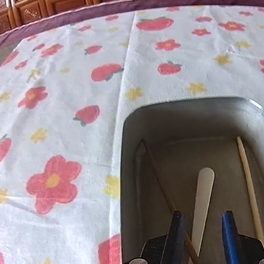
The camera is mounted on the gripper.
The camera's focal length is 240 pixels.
Check: the white spoon at 202,205 nearer than 10 centimetres to camera? Yes or no? Answer: No.
Check which of point 8,211 and point 11,146 is farther from the camera. Answer: Point 11,146.
Which lies at the greater depth: point 102,104 or the pale chopstick at 251,186? Answer: Point 102,104.
Now determine: point 52,98 or point 30,135, which is farther from the camera? Answer: Point 52,98.
So how far away from us is the dark chopstick at 165,194 in this picture? A rough figure will do. Answer: 21 centimetres.
What is the true 3D distance from the white spoon at 202,205 to the pale chopstick at 251,186? A rough figure will do. Answer: 5 centimetres.
how far away is point 30,135 from the dark chopstick at 165,194
A rough figure will do. Answer: 20 centimetres.
Camera distance of point 198,173? A rough figure will do. Answer: 21 centimetres.
